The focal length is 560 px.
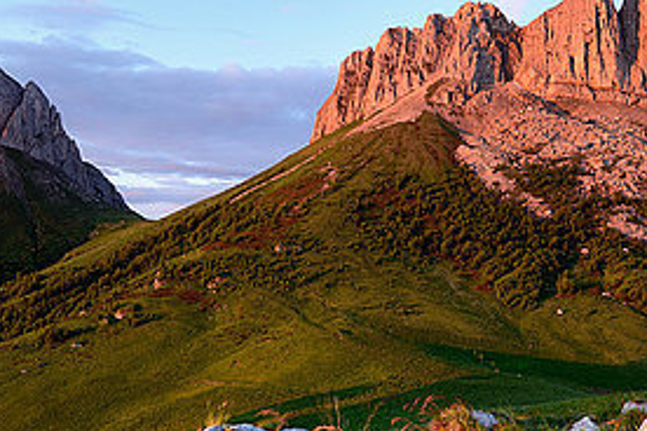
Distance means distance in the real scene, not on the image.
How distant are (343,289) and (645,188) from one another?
183ft

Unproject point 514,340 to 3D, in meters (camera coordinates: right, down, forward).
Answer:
(14.18, 9.88, 44.36)

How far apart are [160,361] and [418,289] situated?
86.2ft

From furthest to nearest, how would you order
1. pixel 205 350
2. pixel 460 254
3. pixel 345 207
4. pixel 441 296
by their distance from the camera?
1. pixel 345 207
2. pixel 460 254
3. pixel 441 296
4. pixel 205 350

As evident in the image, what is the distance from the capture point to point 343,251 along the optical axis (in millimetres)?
64113

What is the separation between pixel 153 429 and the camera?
2723cm

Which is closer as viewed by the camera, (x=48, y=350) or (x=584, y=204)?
(x=48, y=350)

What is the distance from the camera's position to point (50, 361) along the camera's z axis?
40656 millimetres

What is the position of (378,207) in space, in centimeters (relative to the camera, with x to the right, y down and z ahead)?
(702, -72, 8037)

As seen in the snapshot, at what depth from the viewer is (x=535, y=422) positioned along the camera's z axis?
16.6m

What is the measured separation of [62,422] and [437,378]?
21.8 m

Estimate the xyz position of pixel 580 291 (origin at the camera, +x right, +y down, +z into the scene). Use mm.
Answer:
(23702, 7568, 55814)

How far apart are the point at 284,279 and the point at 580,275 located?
30.0 meters

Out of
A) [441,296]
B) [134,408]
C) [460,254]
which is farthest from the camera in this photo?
[460,254]

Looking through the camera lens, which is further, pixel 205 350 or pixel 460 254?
pixel 460 254

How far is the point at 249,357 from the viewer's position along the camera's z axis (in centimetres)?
3788

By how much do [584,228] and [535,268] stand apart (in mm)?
19528

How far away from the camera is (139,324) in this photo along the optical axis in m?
45.9

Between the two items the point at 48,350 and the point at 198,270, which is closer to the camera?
the point at 48,350

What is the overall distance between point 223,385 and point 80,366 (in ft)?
42.7

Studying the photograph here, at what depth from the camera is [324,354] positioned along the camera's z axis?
119 ft

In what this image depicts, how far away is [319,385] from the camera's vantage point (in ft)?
105

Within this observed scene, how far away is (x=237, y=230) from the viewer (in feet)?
256
